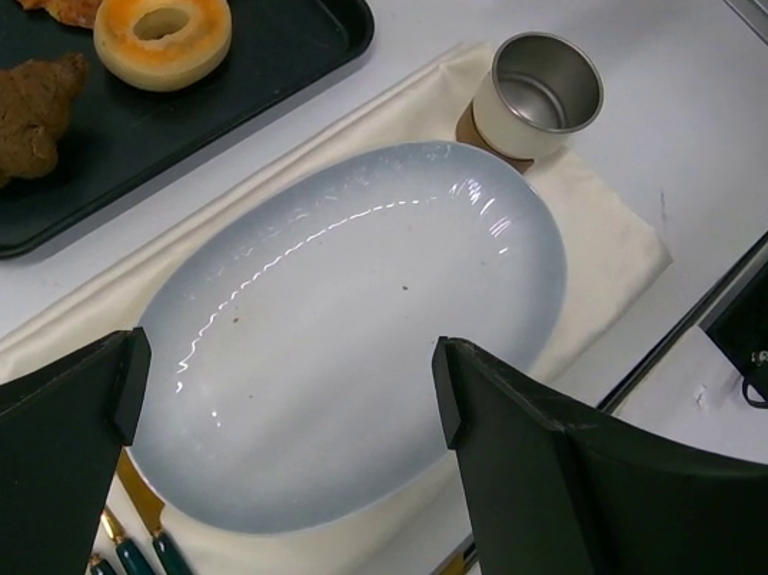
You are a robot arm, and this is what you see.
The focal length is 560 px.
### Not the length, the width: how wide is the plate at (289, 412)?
About 193 millimetres across.

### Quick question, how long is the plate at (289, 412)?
Approximately 314 millimetres.

